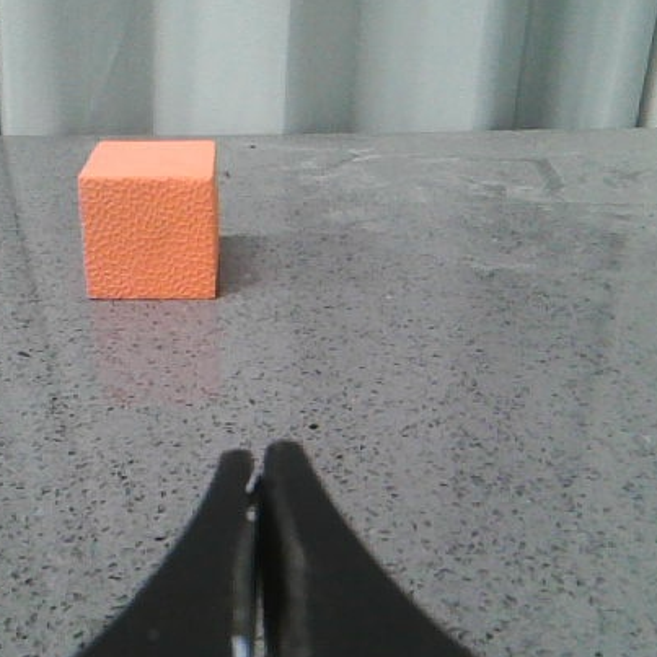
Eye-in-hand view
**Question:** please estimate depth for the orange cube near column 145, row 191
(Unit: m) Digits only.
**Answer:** 0.352

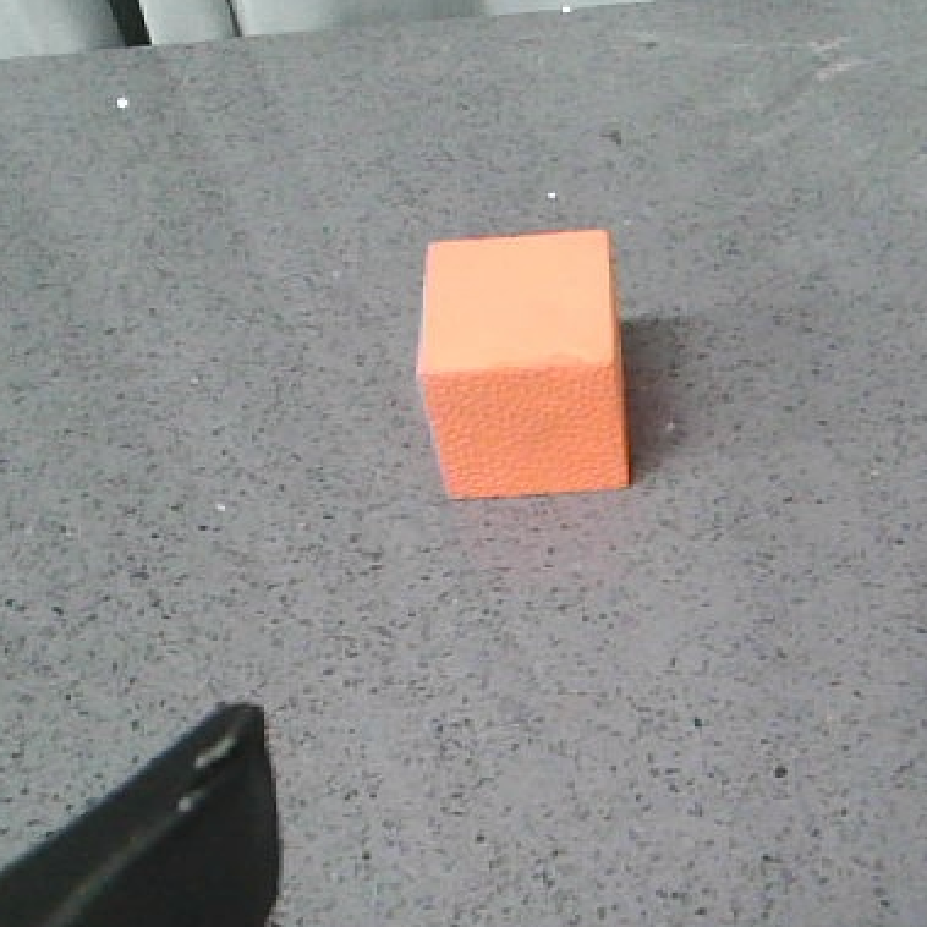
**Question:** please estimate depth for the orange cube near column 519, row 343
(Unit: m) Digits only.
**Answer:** 0.359

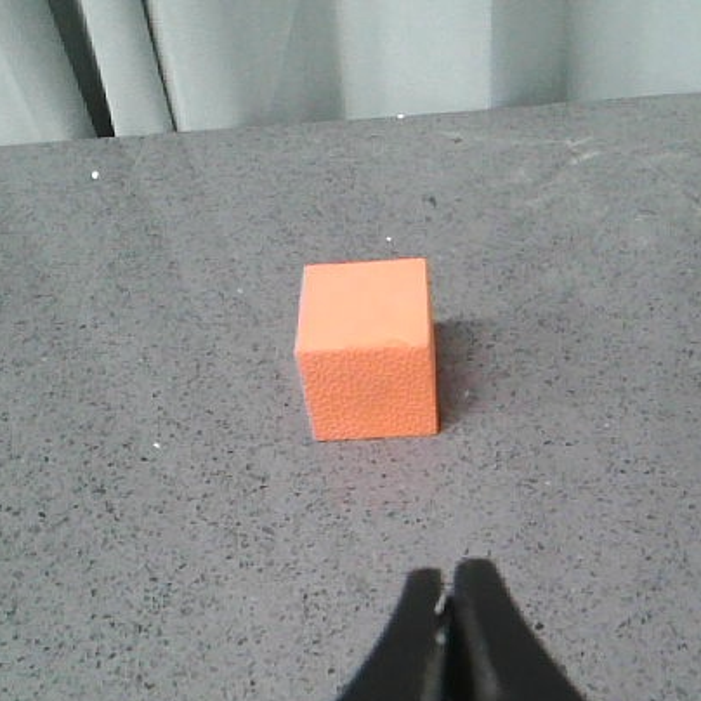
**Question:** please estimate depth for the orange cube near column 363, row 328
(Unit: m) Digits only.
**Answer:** 0.377

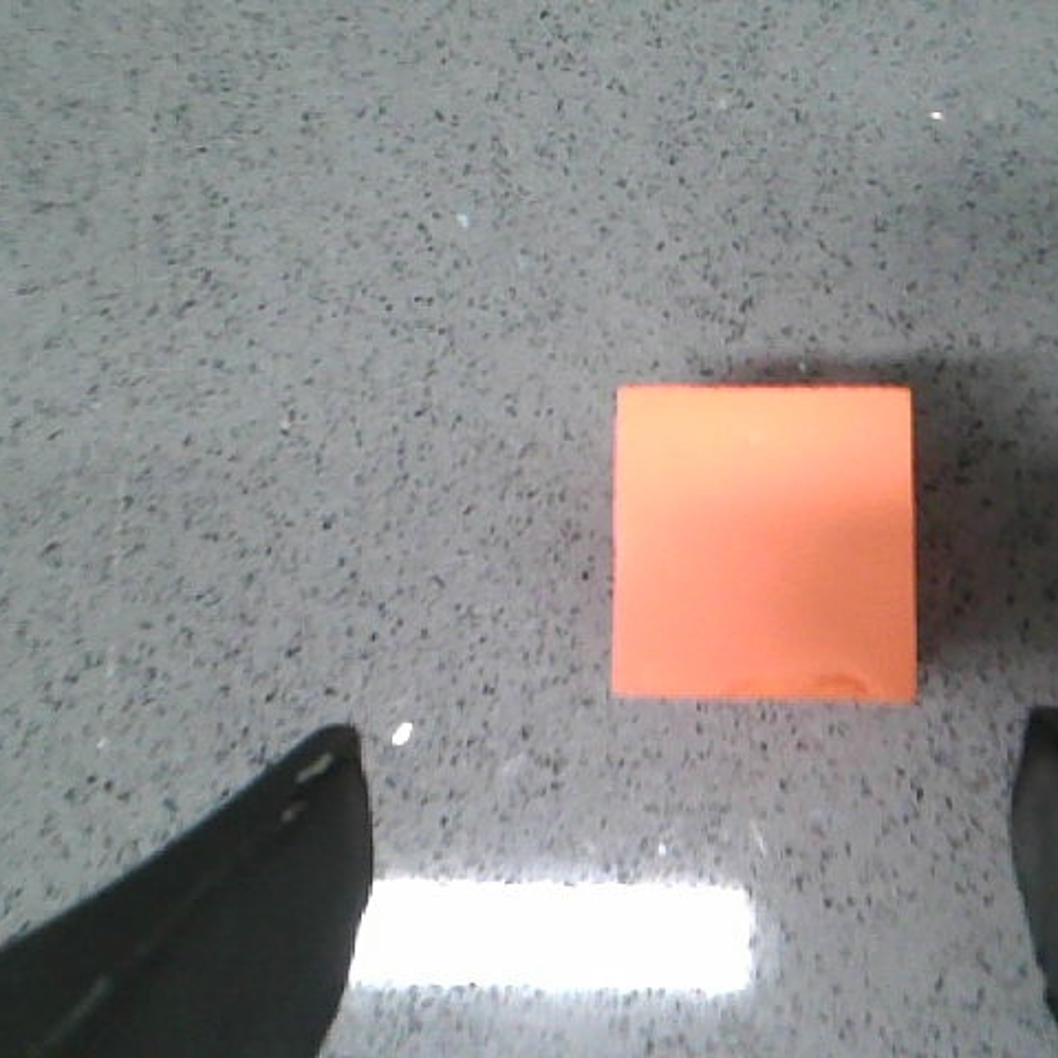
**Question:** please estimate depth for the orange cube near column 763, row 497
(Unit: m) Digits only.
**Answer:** 0.216

